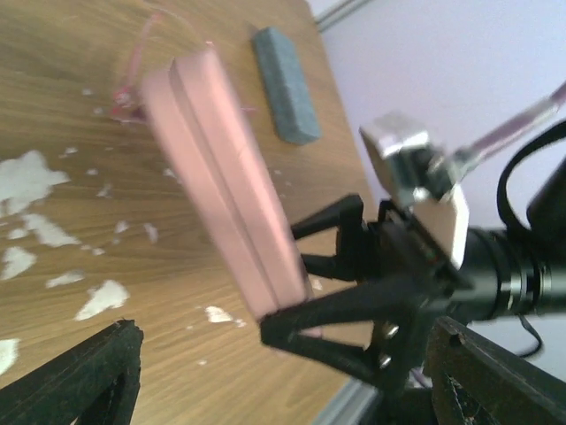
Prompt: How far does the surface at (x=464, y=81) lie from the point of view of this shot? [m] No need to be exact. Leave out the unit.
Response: 0.69

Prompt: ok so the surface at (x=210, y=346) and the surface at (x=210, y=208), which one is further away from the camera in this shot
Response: surface at (x=210, y=346)

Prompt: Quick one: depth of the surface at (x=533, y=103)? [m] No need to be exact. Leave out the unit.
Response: 0.63

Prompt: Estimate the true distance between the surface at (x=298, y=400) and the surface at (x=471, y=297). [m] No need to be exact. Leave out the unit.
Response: 0.24

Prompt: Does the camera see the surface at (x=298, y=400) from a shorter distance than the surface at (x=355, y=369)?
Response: no

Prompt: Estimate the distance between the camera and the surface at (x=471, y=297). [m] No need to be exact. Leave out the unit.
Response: 0.16

